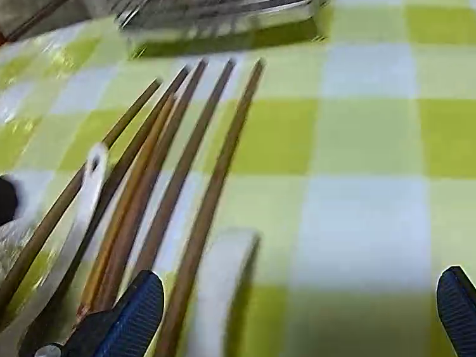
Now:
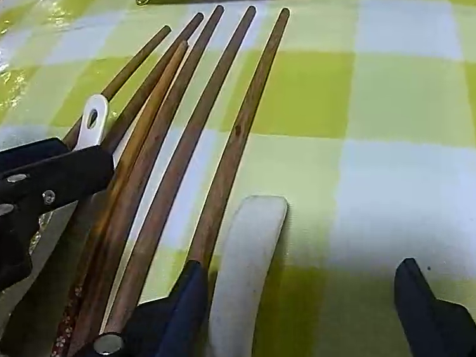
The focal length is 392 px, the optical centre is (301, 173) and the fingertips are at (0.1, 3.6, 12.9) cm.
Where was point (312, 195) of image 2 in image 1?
[281, 226]
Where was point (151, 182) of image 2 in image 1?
[144, 222]
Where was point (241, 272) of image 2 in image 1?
[213, 293]
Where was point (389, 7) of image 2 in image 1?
[354, 52]
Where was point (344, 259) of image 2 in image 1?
[309, 279]
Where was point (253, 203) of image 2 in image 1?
[226, 234]
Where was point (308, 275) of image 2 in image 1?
[278, 294]
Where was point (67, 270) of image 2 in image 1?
[72, 299]
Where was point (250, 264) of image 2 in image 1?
[220, 286]
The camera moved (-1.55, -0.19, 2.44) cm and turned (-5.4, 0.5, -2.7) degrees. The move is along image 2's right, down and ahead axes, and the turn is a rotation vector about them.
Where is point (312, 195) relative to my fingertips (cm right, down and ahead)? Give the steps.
Same point in image 1: (281, 226)
Lens distortion: small
With the camera's turn undone = (281, 226) rotated by (5.4, -0.5, 2.7) degrees = (276, 188)
Shift in x = 276 - 312 = -36 px
Pixels from centre = 276 - 301 = -25 px
Depth = (focal length · move right - pixels from centre · move ahead) / shift = (392 · (-1.55) - (-25) · 2.44) / (-36) = (-607.6 - (-61)) / (-36) = -546.6 / (-36) = 15.2 cm
Right of the camera = (x - centre x) · depth / focal length = (312 - 301) · 15.2 / 392 = 0.4 cm
Down from the camera = (y - centre y) · depth / focal length = (195 - 173) · 15.2 / 392 = 0.9 cm
From the fingertips = (right, down, depth) - fingertips = (0.4, 0.9, 15.2) - (0.1, 3.6, 12.9) = (0.3, -2.7, 2.3) cm
Between the fingers? no
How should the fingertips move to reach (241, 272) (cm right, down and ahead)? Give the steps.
Same point in image 1: (213, 293)
Lens distortion: too large to triangulate
Estimated depth ≈ 12.1 cm
Right of the camera = (x - centre x) · depth / focal length = (241 - 301) · 12.1 / 392 = -1.9 cm
Down from the camera = (y - centre y) · depth / focal length = (272 - 173) · 12.1 / 392 = 3.1 cm
From the fingertips = (right, down, depth) - fingertips = (-1.9, 3.1, 12.1) - (0.1, 3.6, 12.9) = (-2.0, -0.5, -0.8) cm
Between the fingers? maybe
